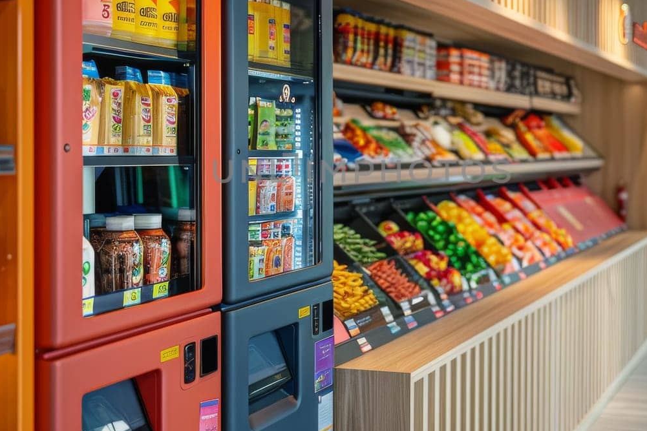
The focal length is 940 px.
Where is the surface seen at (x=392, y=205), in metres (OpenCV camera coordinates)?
(0.32, -0.05, 4.41)

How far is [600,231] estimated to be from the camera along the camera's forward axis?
6.76 meters

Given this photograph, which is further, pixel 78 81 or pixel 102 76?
pixel 102 76

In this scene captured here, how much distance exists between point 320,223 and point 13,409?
1.18 meters

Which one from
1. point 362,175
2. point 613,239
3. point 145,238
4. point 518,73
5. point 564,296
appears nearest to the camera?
point 145,238

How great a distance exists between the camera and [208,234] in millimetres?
2240

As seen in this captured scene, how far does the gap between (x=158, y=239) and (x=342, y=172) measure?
4.32 feet

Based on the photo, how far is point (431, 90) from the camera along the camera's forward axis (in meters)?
4.43

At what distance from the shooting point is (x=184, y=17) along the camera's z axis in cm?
223

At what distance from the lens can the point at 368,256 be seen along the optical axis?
375cm

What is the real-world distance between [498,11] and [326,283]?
1.70 metres

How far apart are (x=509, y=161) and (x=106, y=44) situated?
140 inches

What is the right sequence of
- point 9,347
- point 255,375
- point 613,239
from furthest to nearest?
point 613,239, point 255,375, point 9,347

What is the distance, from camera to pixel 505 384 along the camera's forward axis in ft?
12.6

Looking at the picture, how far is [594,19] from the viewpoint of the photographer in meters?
5.53

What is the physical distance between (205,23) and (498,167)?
3.08 meters

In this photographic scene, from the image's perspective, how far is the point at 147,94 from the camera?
7.08 ft

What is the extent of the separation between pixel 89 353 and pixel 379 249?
82.4 inches

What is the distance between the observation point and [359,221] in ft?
13.2

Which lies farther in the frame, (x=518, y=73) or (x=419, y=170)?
(x=518, y=73)

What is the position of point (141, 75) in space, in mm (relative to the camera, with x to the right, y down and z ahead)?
(-433, -334, 2233)

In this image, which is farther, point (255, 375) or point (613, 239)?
point (613, 239)

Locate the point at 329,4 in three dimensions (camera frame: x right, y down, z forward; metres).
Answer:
(0.02, -0.62, 2.75)
